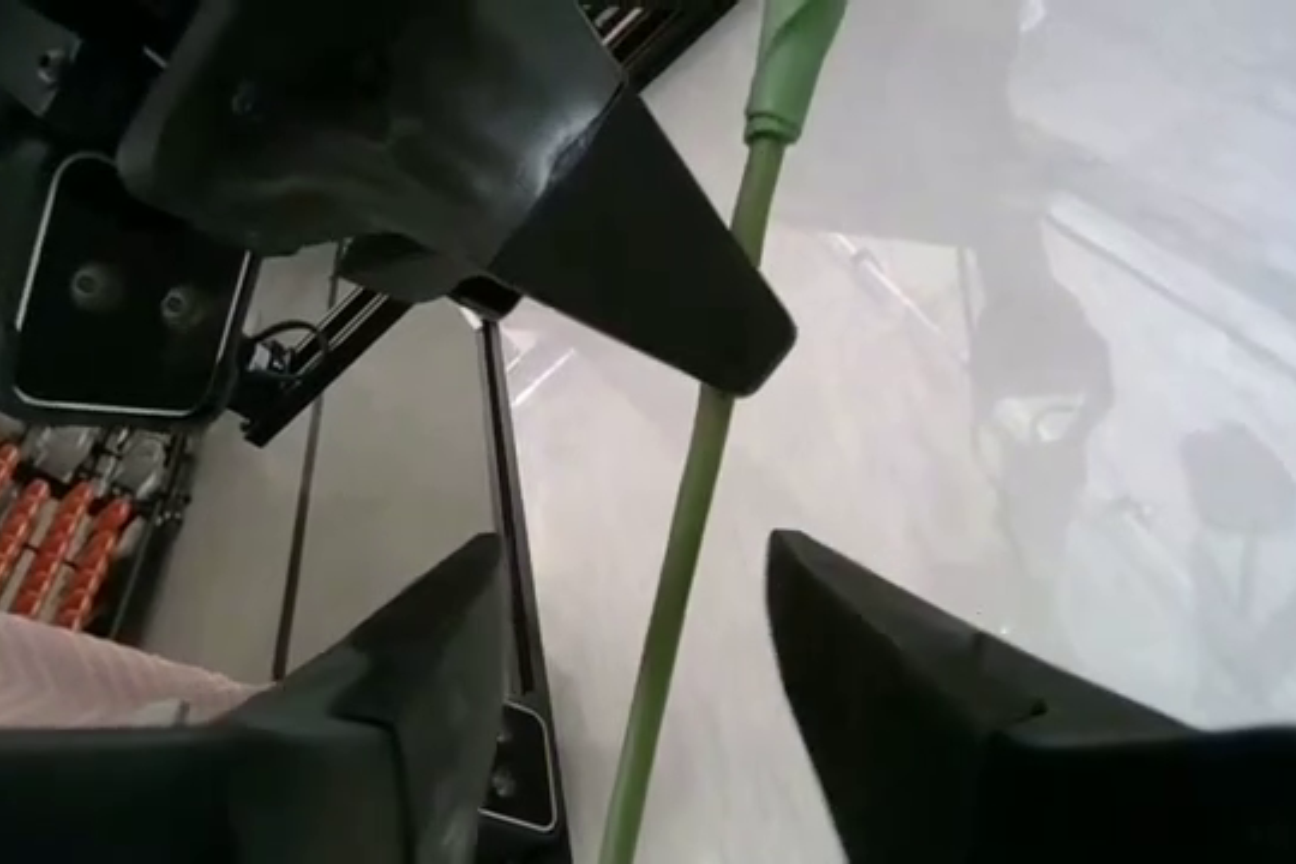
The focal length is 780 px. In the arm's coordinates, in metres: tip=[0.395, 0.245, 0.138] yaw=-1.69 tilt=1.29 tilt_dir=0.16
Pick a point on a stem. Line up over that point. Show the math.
Stem: at (699, 481)
Where the gripper would land: (1019, 835)
Offset right in the picture: about 0.016 m (measured parallel to the ground, though from here the point appears left of the landing spot)
Offset up in the picture: about 0.002 m
Picture right, in the arm's axes = (cos(yaw), sin(yaw)) = (cos(-1.69), sin(-1.69)) = (-0.119, -0.993)
Picture up, in the arm's axes = (-sin(yaw), cos(yaw)) = (0.993, -0.119)
Move = offset right * picture right + offset up * picture up = 0.016 * (-0.119, -0.993) + 0.002 * (0.993, -0.119) = (0.000, -0.016) m
Target = tip + move = (0.395, 0.245) + (0.000, -0.016) = (0.395, 0.229) m
Distance to move = sqrt(0.000^2 + (-0.016)^2) = 0.016 m
Lined up to begin with (within 0.02 m)? 0.016 < 0.02, so yes
